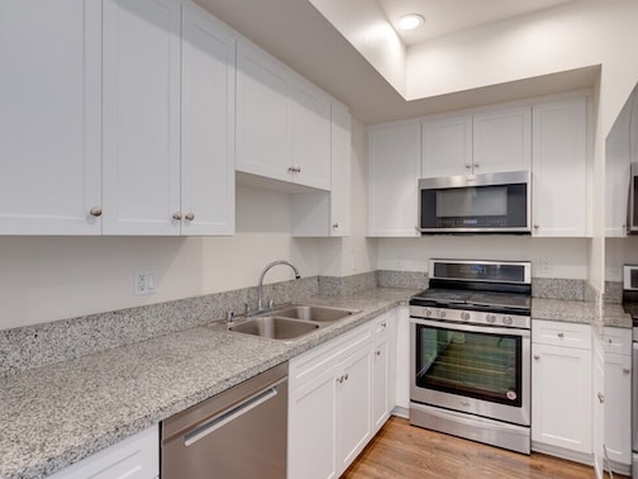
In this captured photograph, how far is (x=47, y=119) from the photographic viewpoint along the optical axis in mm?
1030

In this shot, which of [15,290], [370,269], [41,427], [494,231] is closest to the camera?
[41,427]

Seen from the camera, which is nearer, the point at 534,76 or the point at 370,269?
the point at 534,76

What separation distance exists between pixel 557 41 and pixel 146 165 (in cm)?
247

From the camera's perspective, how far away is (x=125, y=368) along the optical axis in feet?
4.16

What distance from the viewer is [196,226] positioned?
1.52m

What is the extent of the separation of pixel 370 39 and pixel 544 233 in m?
1.81

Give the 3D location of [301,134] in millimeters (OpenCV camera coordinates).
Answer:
(-106, -633, 2192)

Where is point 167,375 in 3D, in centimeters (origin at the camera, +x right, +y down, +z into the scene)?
(-50, 45, 122)

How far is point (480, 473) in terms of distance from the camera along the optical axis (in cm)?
221

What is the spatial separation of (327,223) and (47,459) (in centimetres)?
199

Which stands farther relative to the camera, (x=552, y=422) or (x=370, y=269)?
(x=370, y=269)

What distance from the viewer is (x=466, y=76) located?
248cm

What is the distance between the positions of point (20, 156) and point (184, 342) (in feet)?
3.07

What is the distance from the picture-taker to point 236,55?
5.61ft

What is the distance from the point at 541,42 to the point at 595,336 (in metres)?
1.79

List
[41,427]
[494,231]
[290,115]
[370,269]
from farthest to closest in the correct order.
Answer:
[370,269]
[494,231]
[290,115]
[41,427]

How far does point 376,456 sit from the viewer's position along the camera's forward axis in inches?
92.4

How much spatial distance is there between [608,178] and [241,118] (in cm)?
159

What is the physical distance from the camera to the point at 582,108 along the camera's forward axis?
8.26ft

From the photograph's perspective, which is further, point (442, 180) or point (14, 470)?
point (442, 180)

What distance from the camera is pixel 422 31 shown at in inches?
98.4

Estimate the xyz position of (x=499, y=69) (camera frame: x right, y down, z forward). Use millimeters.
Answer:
(1176, -1116, 2387)
